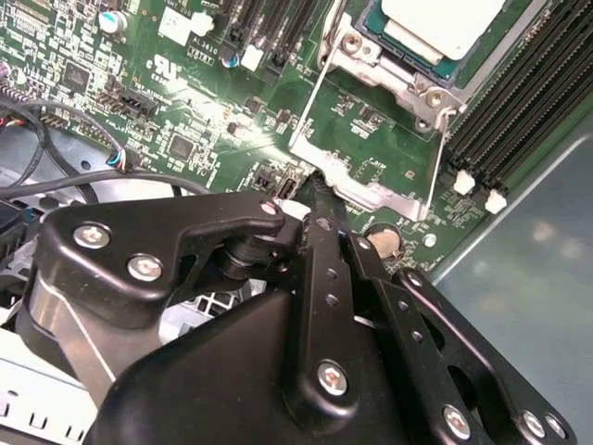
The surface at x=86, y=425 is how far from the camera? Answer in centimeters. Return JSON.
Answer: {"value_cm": 18.7}
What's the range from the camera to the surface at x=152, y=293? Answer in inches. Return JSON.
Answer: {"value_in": 2.6}
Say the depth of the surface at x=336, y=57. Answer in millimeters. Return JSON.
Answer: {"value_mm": 163}
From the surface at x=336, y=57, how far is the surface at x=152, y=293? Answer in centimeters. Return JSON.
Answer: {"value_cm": 13.7}
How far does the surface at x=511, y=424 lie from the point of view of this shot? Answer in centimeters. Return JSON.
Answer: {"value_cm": 7.7}
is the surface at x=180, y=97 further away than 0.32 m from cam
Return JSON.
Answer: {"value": false}
